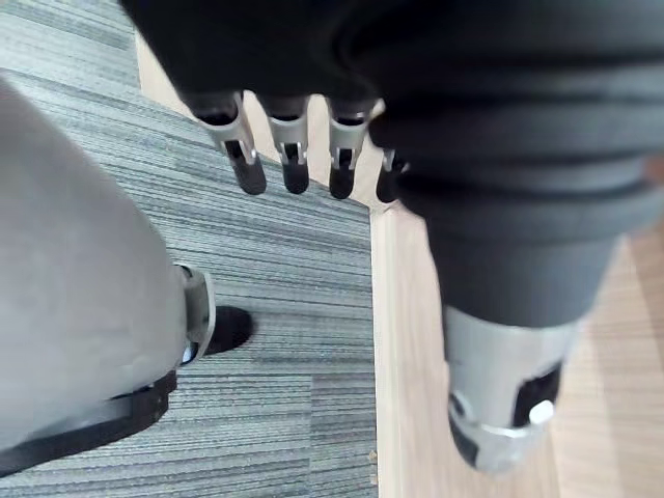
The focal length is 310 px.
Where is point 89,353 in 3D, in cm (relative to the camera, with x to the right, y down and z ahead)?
(-8.0, 3.1, 10.1)

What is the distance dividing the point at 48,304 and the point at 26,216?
2.4cm

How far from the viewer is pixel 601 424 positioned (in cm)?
50.6

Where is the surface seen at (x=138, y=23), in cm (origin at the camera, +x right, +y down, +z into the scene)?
(-3.2, -3.7, 5.0)

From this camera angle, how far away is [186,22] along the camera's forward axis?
0.047 meters

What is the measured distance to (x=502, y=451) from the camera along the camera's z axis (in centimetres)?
5.1

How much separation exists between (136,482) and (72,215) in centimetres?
43.1

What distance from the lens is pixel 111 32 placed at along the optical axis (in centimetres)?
51.6

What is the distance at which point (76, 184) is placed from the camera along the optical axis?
9.0 centimetres

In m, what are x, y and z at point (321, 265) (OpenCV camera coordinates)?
(-0.033, 0.014, 0.554)

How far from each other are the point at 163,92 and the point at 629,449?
2.832ft

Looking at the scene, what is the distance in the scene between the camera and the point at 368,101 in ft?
0.243

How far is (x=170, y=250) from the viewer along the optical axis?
0.459m

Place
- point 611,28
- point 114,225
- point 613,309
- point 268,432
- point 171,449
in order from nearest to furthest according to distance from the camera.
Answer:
point 611,28 < point 114,225 < point 171,449 < point 268,432 < point 613,309

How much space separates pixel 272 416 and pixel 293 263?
23.5cm

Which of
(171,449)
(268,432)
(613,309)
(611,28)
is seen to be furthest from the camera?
(613,309)

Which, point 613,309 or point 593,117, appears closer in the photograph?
point 593,117

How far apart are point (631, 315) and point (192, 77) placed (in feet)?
2.188

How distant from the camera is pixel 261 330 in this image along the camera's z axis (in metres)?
0.480

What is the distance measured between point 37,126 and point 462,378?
115 millimetres

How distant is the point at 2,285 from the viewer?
7.2 centimetres

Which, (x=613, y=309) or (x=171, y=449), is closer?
(x=171, y=449)

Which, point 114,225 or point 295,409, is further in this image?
point 295,409
